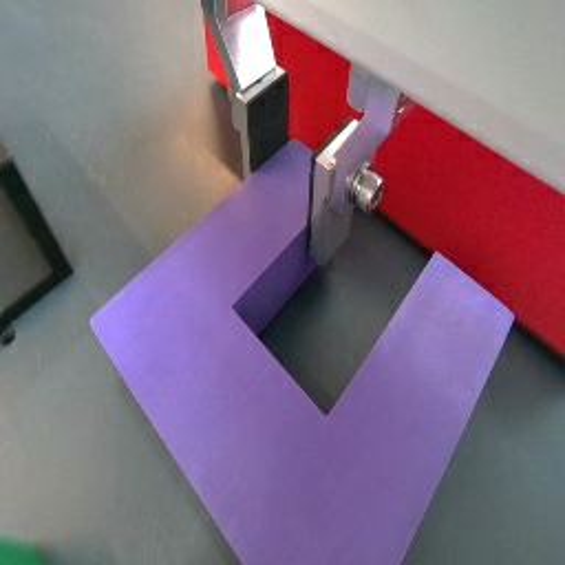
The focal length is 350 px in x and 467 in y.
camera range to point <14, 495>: 4.4 inches
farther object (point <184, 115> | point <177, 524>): point <184, 115>
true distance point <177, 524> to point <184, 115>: 6.5 inches
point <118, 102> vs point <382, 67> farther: point <118, 102>
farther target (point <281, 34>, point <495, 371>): point <281, 34>
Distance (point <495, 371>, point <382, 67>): 4.4 inches
